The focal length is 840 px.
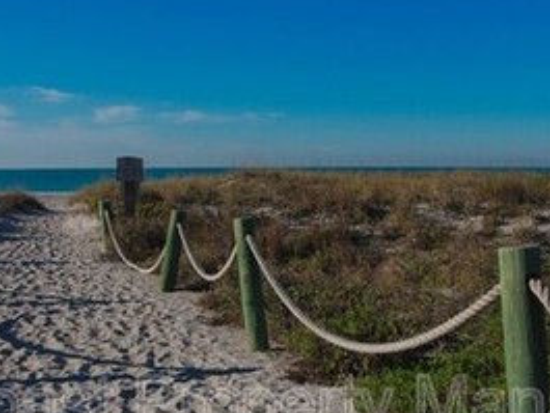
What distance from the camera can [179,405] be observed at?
552 cm

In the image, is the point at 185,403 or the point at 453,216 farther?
the point at 453,216

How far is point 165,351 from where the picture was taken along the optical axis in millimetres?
7060

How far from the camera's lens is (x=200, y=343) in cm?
736

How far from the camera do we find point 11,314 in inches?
347

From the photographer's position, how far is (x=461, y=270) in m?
9.28

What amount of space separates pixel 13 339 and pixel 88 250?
24.4ft

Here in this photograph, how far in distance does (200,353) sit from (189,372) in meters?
0.60

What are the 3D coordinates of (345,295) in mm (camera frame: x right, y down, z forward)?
(657, 831, 7784)

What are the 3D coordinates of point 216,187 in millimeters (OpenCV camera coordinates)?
(-1559, -491, 22856)

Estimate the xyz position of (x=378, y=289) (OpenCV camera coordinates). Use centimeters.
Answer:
(105, 84, 849)

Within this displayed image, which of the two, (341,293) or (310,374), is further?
(341,293)

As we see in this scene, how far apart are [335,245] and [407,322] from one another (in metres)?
5.44

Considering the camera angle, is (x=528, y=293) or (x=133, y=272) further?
(x=133, y=272)

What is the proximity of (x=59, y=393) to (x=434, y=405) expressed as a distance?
8.85ft

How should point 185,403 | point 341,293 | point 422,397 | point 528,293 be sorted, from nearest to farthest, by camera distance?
1. point 528,293
2. point 422,397
3. point 185,403
4. point 341,293

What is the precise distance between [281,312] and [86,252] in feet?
25.2

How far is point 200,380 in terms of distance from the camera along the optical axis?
6140 mm

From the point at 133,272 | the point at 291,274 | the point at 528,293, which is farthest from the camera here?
the point at 133,272

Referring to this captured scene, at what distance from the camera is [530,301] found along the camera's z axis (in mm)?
3604

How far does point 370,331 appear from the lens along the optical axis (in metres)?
6.46

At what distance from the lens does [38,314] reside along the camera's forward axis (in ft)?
28.9

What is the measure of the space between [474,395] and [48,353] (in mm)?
3968
